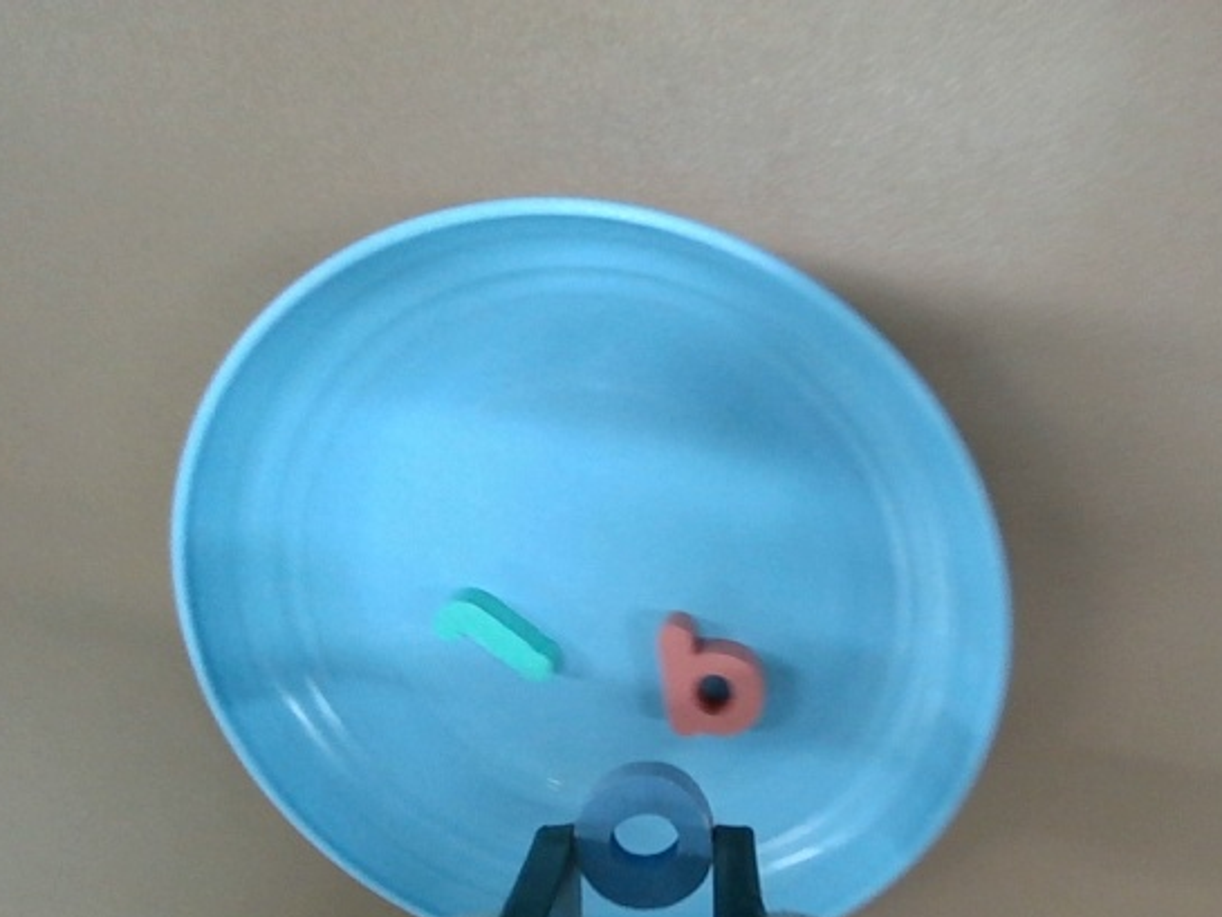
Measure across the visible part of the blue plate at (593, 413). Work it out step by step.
Actual span ≈ 19.3 cm
Opposite edges: (176, 559), (1001, 559)
Apparent span = 1001 − 176 = 825 px
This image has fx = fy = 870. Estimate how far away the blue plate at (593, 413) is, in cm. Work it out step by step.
Distance = focal length × actual span ÷ apparent span = 870 × 19.3 ÷ 825 = 20.4 cm
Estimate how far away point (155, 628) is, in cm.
24.7
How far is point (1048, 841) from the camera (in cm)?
23.8
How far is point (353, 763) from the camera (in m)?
0.240
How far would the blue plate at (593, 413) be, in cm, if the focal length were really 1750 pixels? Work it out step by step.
Distance = focal length × actual span ÷ apparent span = 1750 × 19.3 ÷ 825 = 40.9 cm
